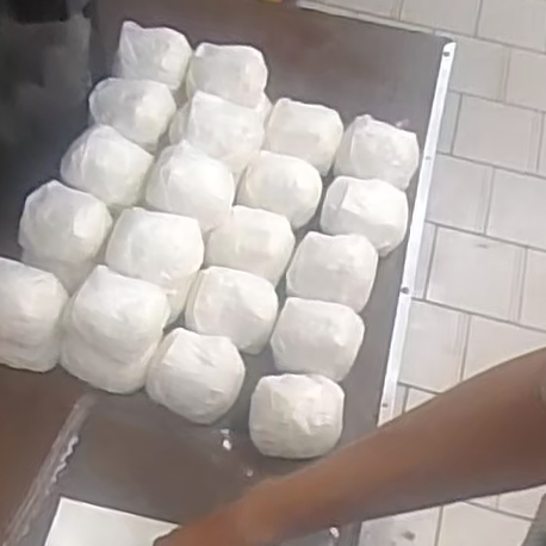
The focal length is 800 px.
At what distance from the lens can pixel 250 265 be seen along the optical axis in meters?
0.791

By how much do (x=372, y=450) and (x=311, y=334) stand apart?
0.782ft

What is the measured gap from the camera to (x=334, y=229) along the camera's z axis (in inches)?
32.27

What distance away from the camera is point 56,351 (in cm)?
72.0

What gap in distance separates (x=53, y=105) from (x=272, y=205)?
0.239m

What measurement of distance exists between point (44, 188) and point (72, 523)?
0.307 meters

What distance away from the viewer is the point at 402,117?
922 millimetres

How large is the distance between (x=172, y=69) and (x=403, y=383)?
1016 mm

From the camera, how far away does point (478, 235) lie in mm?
1874

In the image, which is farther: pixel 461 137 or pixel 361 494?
pixel 461 137

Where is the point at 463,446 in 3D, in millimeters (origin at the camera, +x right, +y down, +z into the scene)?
(117, 107, 496)

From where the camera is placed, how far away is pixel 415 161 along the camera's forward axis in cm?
86.5

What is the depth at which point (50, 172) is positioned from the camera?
2.559 feet

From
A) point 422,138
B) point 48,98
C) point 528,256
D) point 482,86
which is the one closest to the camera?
point 48,98

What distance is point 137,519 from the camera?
67.6cm

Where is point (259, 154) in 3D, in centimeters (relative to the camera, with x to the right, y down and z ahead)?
(-1.5, -12.1, 82.5)

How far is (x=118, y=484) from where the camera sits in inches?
27.47

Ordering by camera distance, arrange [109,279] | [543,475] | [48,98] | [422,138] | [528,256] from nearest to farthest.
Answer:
[543,475]
[109,279]
[48,98]
[422,138]
[528,256]

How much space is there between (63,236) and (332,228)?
0.883 feet

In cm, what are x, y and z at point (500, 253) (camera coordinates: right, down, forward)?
(51.8, -4.3, 186.6)

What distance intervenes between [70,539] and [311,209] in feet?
1.288

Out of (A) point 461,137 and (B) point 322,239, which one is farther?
(A) point 461,137

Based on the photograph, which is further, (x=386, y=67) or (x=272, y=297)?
(x=386, y=67)
